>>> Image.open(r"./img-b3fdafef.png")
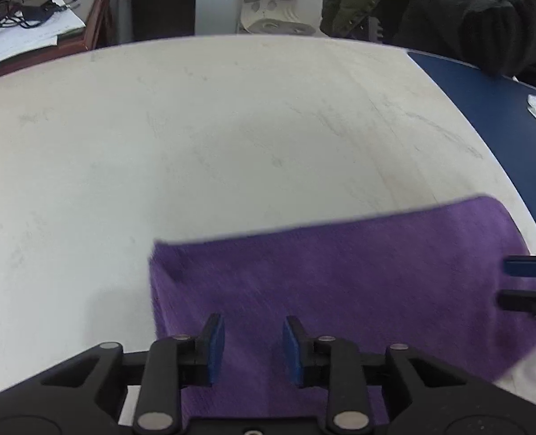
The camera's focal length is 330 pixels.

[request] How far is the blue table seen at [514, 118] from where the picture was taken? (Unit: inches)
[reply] about 17.3 in
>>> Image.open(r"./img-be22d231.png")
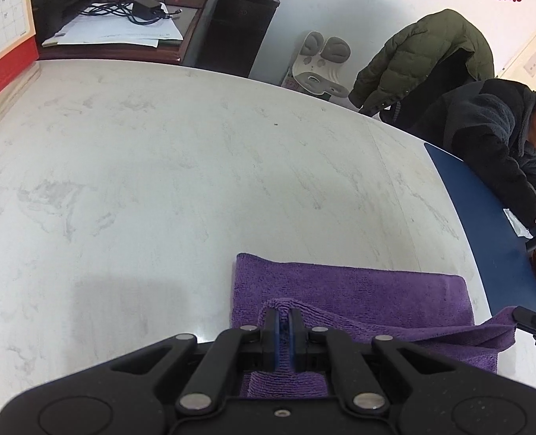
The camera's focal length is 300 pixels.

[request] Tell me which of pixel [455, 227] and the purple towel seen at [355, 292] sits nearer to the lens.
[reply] the purple towel seen at [355, 292]
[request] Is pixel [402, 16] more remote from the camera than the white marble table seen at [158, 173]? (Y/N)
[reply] Y
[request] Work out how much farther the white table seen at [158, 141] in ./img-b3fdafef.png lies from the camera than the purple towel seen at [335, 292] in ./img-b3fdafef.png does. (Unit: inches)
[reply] about 2.3 in
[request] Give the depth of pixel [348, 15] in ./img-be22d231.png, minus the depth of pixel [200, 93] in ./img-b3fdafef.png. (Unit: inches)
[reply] 46.4 in
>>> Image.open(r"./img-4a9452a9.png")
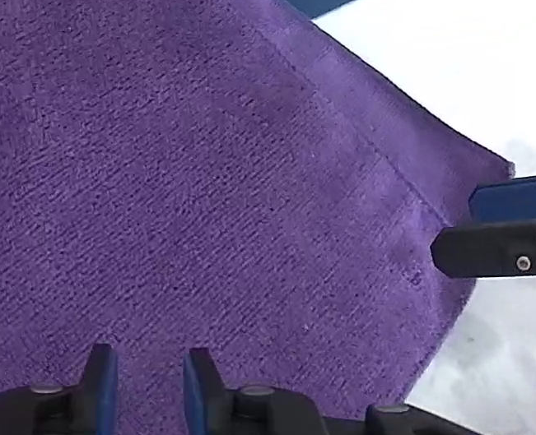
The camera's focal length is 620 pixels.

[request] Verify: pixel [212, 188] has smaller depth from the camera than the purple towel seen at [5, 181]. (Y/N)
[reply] N
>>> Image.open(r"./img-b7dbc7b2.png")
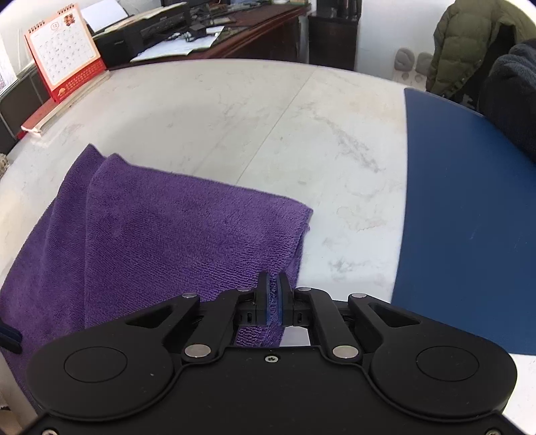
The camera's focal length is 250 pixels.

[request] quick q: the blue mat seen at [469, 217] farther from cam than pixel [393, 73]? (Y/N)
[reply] N
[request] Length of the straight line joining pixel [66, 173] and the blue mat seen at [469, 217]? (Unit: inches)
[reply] about 20.5 in
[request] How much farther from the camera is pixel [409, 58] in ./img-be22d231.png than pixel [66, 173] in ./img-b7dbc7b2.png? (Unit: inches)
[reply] 23.9 in
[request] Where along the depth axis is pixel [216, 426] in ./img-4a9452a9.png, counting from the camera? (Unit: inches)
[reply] about 4.1 in
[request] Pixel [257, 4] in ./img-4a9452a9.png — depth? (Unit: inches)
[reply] about 10.5 in
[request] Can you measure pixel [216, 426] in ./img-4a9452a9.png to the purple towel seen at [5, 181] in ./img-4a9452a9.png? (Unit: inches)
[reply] about 4.6 in
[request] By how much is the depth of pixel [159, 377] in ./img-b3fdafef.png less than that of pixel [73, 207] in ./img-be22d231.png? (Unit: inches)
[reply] 6.1 in
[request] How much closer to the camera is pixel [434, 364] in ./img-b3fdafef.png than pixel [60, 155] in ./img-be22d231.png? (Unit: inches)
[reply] 6.9 in
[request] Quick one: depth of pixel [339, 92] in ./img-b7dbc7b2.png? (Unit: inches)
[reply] about 12.8 in
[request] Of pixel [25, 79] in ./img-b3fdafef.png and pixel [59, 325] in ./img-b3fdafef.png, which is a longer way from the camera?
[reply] pixel [25, 79] in ./img-b3fdafef.png
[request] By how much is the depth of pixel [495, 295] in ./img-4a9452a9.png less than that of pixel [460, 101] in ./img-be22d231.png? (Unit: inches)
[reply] 18.6 in
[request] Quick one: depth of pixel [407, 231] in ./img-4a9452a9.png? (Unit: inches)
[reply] about 9.3 in
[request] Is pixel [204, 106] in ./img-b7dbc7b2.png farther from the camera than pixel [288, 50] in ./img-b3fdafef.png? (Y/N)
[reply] N
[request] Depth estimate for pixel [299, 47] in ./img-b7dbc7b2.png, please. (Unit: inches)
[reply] about 56.0 in
